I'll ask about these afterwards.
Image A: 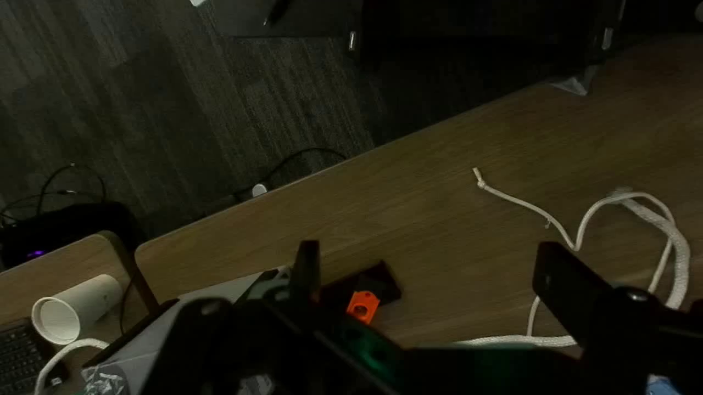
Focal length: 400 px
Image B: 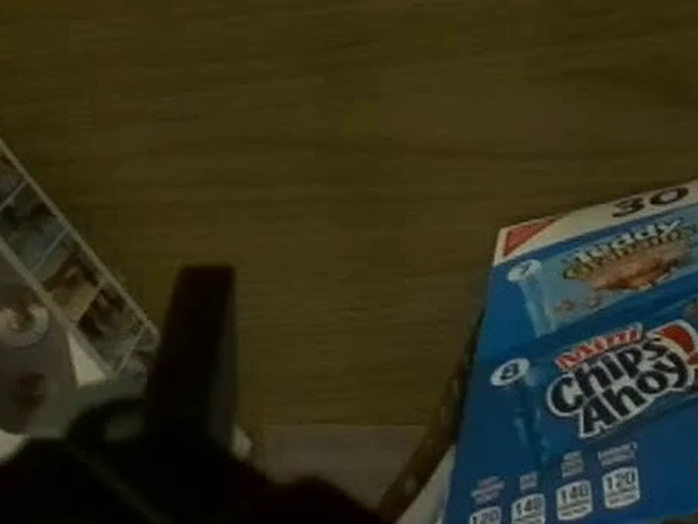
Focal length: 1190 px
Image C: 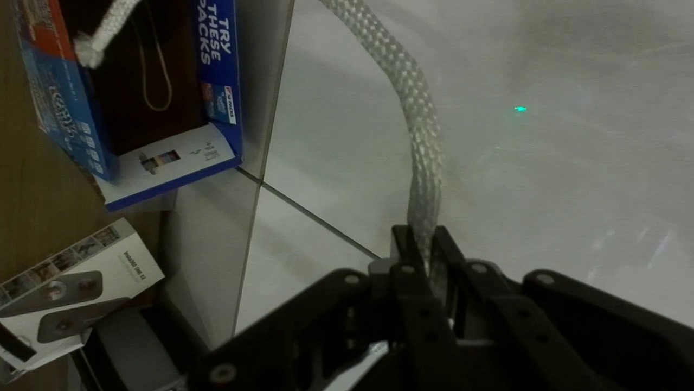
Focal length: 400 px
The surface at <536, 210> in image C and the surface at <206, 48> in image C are 0.400 meters apart.
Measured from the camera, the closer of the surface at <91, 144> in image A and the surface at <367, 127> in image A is the surface at <367, 127> in image A.
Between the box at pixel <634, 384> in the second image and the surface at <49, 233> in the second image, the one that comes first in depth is the box at pixel <634, 384> in the second image.
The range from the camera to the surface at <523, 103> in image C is 0.299 meters.
